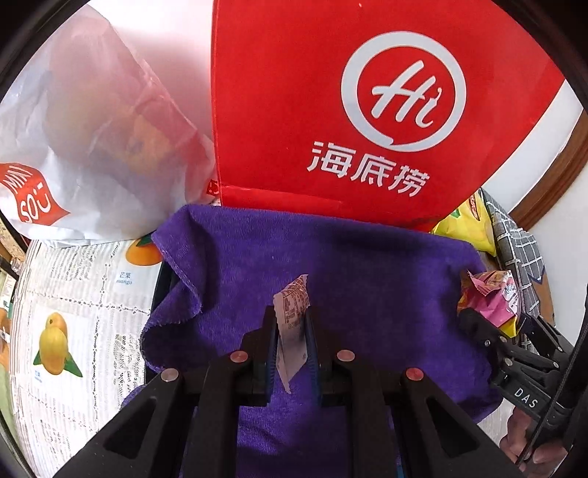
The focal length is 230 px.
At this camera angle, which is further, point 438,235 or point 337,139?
point 438,235

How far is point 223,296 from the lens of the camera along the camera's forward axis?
0.172 m

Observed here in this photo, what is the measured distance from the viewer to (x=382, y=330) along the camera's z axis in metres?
0.181

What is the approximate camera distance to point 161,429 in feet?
0.128

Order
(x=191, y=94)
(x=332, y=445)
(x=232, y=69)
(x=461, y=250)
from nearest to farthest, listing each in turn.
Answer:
(x=232, y=69)
(x=332, y=445)
(x=191, y=94)
(x=461, y=250)

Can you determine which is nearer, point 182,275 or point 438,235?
point 182,275

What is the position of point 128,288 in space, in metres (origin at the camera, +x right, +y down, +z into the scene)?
(-0.142, 0.028, 0.160)

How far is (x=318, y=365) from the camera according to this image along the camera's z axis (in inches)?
2.76

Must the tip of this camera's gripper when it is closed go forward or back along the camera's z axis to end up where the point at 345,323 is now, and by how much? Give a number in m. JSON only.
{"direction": "forward", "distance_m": 0.049}

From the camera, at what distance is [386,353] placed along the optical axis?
0.561ft

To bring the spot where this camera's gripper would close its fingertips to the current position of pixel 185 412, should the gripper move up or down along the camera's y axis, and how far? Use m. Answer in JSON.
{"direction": "down", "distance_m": 0.016}

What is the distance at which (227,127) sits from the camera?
12.1 cm

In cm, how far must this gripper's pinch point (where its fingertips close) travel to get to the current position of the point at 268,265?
6.8

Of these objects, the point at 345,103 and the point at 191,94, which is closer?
the point at 345,103

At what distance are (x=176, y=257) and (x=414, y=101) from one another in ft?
0.618

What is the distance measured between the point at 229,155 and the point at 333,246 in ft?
0.390

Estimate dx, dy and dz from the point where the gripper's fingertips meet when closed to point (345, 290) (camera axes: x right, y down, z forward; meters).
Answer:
(0.049, -0.004, 0.063)

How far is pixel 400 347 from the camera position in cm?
17.5

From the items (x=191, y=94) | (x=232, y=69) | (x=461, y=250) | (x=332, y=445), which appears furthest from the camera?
(x=461, y=250)

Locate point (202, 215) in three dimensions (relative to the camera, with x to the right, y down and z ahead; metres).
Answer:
(-0.070, -0.032, 0.169)

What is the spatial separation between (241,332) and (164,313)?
6.0 cm

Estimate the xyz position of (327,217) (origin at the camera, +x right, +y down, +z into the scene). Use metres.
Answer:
(0.031, -0.031, 0.185)

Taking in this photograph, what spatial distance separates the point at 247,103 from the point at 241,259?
12.3 centimetres

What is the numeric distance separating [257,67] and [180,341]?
6.80 inches

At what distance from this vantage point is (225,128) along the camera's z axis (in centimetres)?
12.1

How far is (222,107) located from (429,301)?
248 mm

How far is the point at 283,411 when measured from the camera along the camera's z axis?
0.451 feet
